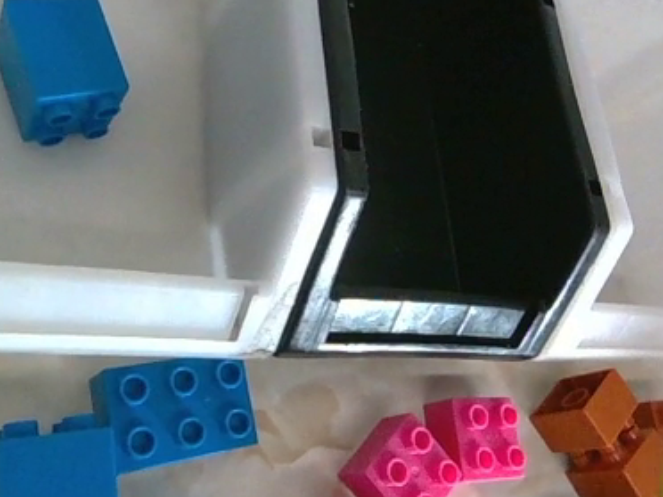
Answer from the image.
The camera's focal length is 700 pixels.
[request] The small blue studded plastic brick located at x=177, y=410 — how far ahead of the fingertips along the approach axis?
[reply] 10.2 cm
[request] How far forward must the end effector still travel before its fingertips draw level with the orange brick located at x=585, y=414?
[reply] 15.7 cm
[request] Along the gripper's pointing direction, how far is the fingertip plane from the magenta brick located at x=478, y=428?
[reply] 13.8 cm
